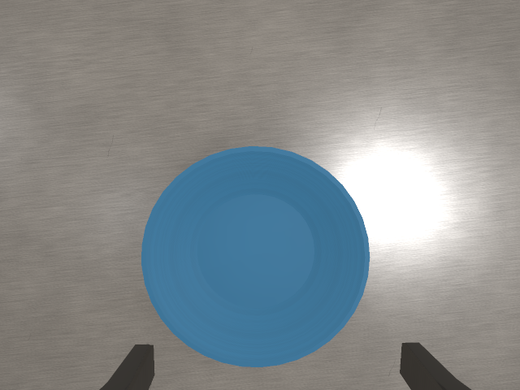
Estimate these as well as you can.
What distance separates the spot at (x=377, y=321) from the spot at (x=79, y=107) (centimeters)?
24.9 cm
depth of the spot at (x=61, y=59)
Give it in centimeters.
22.3 cm
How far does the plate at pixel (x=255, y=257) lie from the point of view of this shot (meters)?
0.237 m
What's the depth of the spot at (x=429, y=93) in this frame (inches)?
8.9 in
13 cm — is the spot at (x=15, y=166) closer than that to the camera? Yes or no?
no
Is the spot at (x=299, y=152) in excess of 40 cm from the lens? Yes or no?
no
